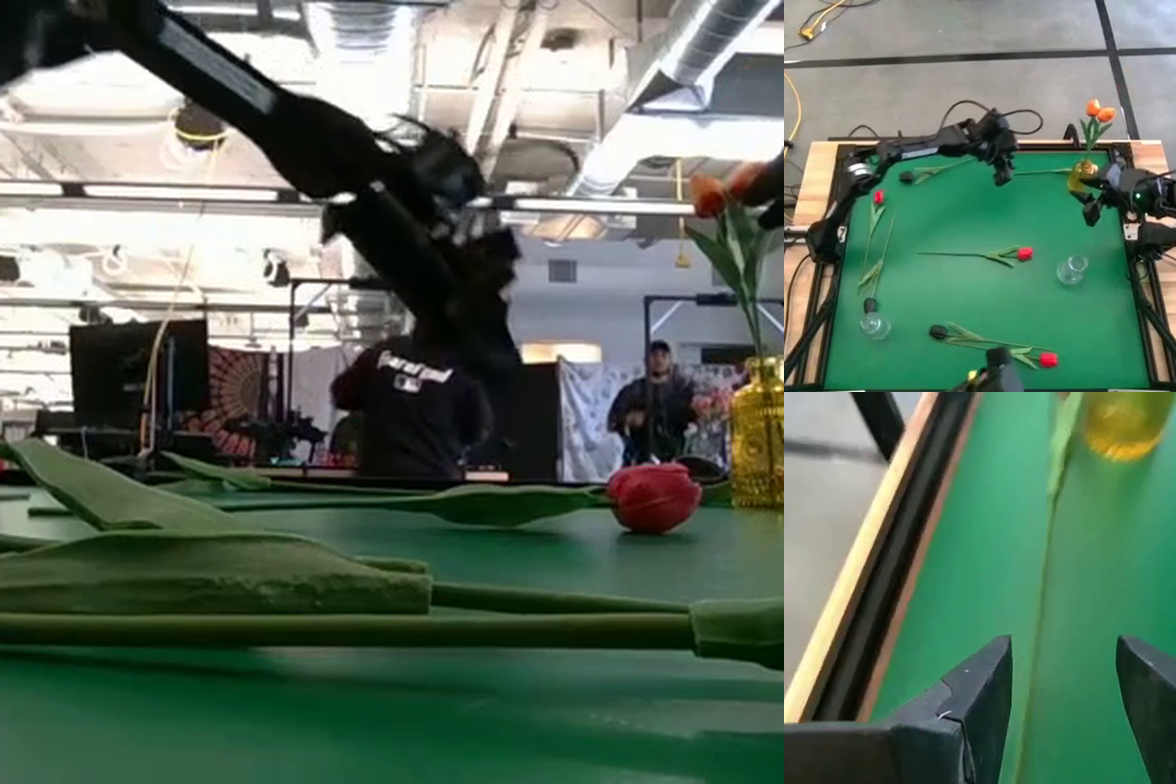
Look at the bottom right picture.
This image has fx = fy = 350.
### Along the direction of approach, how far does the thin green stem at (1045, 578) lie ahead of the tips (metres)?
0.114 m along the approach axis.

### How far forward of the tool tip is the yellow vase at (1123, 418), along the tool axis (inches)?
6.7 in or so.

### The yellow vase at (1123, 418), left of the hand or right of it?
From what I can see, right.

